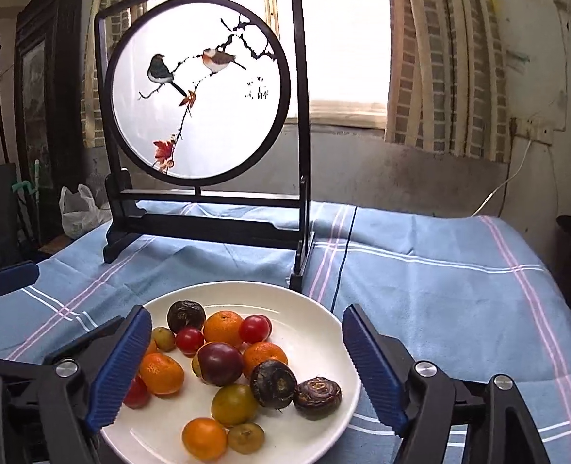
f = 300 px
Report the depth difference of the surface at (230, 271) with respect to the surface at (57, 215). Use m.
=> -0.821 m
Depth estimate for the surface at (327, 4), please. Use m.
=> 0.873 m
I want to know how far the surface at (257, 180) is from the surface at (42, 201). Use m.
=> 1.285 m
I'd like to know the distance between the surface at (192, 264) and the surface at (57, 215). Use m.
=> 1.356 m
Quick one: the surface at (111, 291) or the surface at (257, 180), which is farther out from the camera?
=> the surface at (257, 180)
